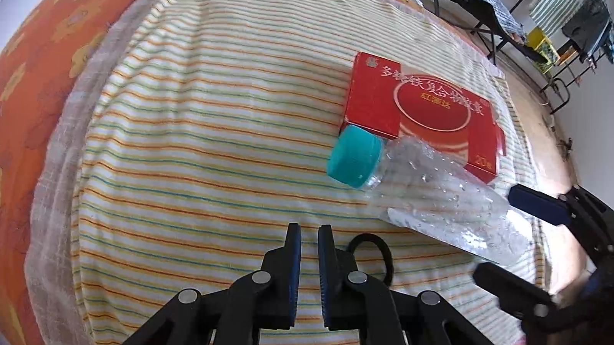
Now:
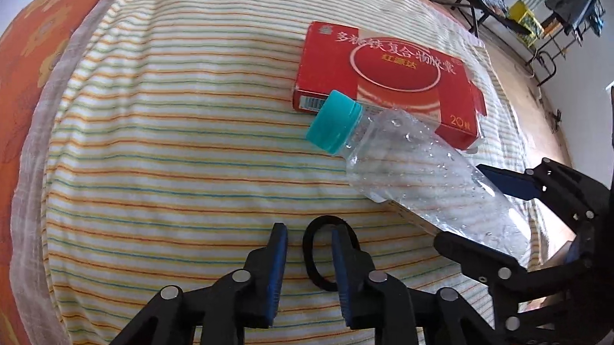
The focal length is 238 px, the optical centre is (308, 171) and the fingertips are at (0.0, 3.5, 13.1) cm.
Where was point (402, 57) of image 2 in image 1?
[438, 97]
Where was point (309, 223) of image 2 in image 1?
[351, 240]
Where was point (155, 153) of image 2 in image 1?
[208, 162]
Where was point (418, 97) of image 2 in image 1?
[450, 137]
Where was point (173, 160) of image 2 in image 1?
[228, 171]
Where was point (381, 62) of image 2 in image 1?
[421, 101]
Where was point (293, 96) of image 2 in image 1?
[341, 124]
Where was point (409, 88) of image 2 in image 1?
[443, 128]
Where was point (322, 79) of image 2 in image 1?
[367, 112]
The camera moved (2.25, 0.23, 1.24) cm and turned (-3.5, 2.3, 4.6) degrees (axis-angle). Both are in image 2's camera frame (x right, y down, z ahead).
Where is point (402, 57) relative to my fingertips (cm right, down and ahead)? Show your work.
Match in image 1: (438, 97)
Lens distortion: too large to triangulate
Depth ≈ 14.6 cm
Right of the camera ≈ 6.7 cm
Down from the camera ≈ -8.1 cm
Offset = (right, down, depth) − fingertips = (6.7, -8.1, 14.6) − (0.0, 3.5, 13.1) = (6.7, -11.6, 1.5) cm
Between the fingers? no
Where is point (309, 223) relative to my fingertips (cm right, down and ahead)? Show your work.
Match in image 1: (351, 240)
Lens distortion: too large to triangulate
Depth ≈ 12.8 cm
Right of the camera = (x − centre x) × depth / focal length = (309 − 308) × 12.8 / 238 = 0.1 cm
Down from the camera = (y − centre y) × depth / focal length = (223 − 171) × 12.8 / 238 = 2.8 cm
Offset = (right, down, depth) − fingertips = (0.1, 2.8, 12.8) − (0.0, 3.5, 13.1) = (0.1, -0.7, -0.3) cm
Between the fingers? yes
